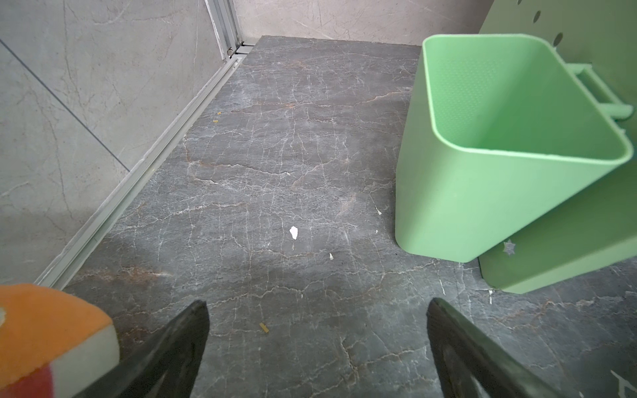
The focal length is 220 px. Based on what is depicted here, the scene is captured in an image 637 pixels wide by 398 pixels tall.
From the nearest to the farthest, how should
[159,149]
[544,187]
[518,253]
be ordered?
[544,187], [518,253], [159,149]

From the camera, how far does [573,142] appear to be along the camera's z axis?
0.092m

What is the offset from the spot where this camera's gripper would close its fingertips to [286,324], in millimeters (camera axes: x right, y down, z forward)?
(-19, 29, 47)

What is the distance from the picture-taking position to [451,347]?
80 mm

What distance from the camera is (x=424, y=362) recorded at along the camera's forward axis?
12.9 cm

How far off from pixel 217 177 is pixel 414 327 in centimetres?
19.4

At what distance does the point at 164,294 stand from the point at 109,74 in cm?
23.8

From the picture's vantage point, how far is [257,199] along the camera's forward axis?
19.5 centimetres

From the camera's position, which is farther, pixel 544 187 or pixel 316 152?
pixel 316 152

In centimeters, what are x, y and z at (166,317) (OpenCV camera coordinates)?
(-9.9, 7.8, 14.5)

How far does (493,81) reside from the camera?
136 millimetres

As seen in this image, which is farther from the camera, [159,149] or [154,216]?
[159,149]

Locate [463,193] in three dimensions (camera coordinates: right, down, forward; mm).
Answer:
(62, 2, 94)

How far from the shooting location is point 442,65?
13.5 cm

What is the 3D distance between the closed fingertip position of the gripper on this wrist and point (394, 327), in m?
0.072

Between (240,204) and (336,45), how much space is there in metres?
0.294

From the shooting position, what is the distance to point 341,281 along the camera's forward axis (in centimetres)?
15.5

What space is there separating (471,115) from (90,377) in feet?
0.805

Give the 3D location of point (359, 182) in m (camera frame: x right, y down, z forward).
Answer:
(0.038, -0.006, 0.202)

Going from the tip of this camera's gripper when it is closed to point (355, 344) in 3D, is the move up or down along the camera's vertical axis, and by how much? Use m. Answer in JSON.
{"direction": "down", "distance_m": 0.037}

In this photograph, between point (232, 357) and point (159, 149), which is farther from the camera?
point (159, 149)

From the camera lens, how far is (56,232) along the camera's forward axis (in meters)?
0.214

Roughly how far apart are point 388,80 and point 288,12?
217mm

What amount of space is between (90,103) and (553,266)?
0.386 metres

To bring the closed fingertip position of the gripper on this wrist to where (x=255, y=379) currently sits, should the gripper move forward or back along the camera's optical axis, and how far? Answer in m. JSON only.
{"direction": "forward", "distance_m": 0.032}

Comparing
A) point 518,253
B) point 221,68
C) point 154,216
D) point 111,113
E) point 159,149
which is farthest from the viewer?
point 221,68

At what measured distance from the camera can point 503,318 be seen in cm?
14.0
